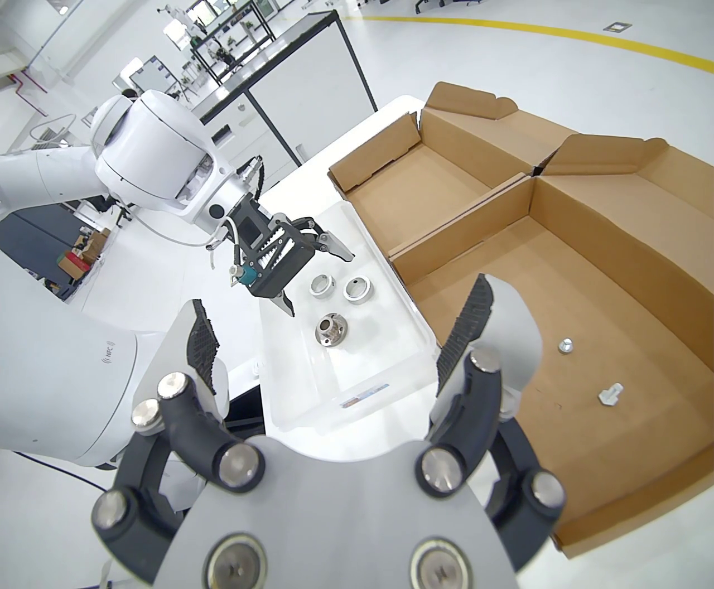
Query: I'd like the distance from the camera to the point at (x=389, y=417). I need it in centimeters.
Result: I'd say 32.6 cm.
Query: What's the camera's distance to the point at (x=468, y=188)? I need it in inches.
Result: The camera is 17.7 in from the point at (x=468, y=188).
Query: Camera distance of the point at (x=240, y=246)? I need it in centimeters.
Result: That's 25.8 cm.
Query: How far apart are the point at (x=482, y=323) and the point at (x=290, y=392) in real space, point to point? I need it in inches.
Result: Close to 15.3 in.
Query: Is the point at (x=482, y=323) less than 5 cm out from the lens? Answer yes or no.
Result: no
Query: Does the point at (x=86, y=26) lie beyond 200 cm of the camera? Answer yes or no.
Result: yes
